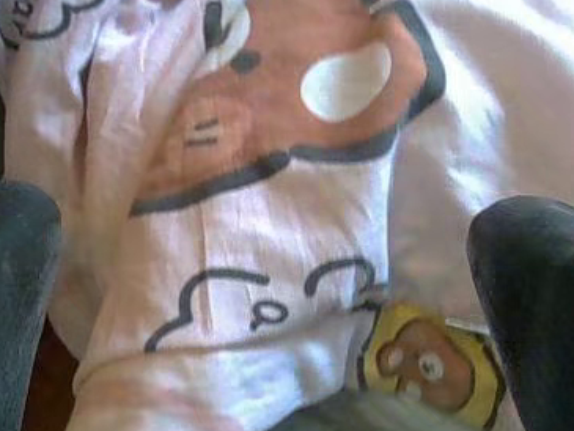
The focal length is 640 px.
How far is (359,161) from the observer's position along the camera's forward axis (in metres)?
0.28

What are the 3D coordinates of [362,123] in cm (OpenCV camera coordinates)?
(3.2, -4.1, 28.4)

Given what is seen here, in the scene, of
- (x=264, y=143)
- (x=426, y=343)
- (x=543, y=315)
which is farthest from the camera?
(x=426, y=343)

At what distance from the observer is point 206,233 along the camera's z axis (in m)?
0.28

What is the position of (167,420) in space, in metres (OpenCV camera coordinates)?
(-0.049, 0.083, 0.256)

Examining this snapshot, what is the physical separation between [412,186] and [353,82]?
0.180ft

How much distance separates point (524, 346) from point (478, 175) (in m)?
0.22

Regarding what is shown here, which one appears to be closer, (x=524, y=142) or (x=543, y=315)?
(x=543, y=315)

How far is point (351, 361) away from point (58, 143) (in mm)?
202

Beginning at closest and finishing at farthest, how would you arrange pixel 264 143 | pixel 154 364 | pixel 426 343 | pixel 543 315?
pixel 543 315
pixel 154 364
pixel 264 143
pixel 426 343

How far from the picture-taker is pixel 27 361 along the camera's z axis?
0.09 m

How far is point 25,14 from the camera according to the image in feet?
1.18

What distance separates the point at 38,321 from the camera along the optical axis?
0.09 m

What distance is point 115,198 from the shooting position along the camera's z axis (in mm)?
335

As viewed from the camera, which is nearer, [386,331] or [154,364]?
[154,364]

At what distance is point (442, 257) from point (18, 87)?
0.825 ft

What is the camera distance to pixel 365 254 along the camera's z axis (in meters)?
0.28

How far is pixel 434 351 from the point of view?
0.33 metres

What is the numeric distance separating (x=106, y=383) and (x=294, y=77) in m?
0.17

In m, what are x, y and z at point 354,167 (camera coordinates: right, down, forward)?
(0.028, -0.021, 0.277)

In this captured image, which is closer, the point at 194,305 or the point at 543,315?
the point at 543,315

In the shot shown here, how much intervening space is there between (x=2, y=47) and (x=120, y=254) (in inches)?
6.33

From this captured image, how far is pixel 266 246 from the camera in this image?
27.2 cm
